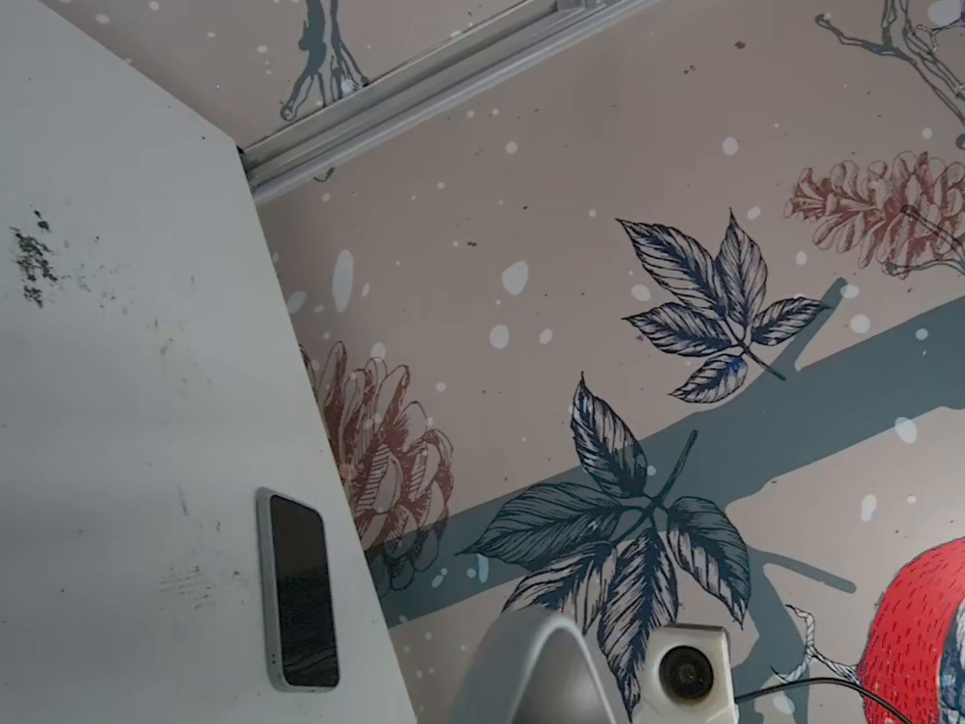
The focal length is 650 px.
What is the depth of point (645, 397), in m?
0.667
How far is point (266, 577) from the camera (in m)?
0.503
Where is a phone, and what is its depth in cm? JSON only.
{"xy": [292, 536], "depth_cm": 53.9}
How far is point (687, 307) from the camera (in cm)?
65.9
